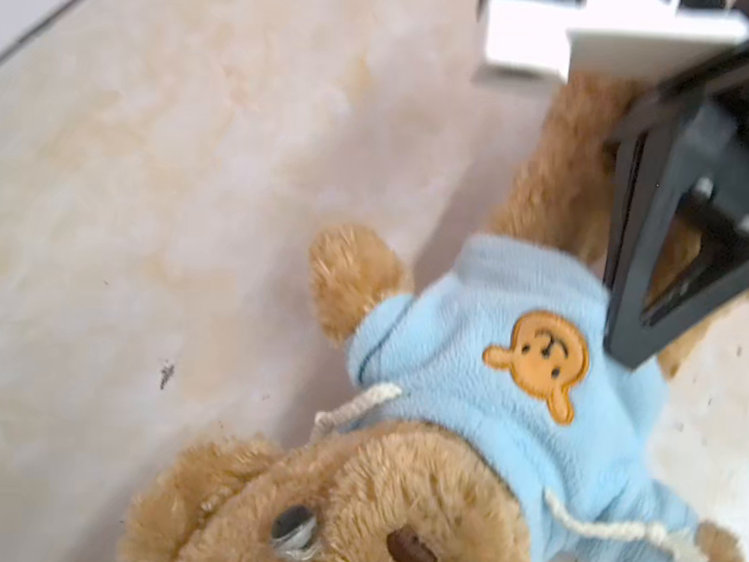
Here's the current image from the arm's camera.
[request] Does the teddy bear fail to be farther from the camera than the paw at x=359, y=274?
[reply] Yes
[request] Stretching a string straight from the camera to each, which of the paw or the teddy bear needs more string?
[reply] The paw
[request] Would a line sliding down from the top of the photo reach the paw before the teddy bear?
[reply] Yes
